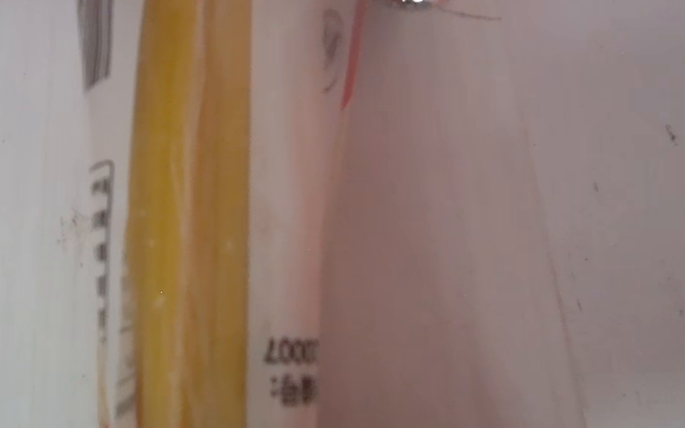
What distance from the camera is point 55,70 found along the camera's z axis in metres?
0.15

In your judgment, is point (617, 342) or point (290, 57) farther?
point (617, 342)

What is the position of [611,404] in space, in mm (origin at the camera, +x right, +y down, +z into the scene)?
(87, 62, 198)

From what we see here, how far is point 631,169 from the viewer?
0.22 metres

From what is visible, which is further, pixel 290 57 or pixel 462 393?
pixel 462 393

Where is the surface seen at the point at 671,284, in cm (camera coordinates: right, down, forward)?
(10.9, 2.4, 21.1)

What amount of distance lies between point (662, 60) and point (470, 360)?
0.526ft

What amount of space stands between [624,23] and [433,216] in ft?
0.48

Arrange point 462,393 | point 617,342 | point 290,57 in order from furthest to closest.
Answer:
point 617,342 > point 462,393 > point 290,57

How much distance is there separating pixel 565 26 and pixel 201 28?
8.21 inches

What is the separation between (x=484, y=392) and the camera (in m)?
0.13

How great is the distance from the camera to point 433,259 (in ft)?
0.46

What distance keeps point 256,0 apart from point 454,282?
92mm

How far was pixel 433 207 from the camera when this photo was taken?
144 millimetres

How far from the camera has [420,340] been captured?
134mm

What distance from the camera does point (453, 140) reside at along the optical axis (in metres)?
0.15

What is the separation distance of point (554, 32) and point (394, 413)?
0.570 feet

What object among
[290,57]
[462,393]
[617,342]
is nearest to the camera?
[290,57]

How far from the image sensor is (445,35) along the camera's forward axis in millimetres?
161

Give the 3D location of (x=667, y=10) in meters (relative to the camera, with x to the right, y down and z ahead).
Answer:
(0.120, -0.073, 0.243)

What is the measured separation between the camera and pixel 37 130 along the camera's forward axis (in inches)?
5.80

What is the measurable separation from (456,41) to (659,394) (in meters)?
0.13
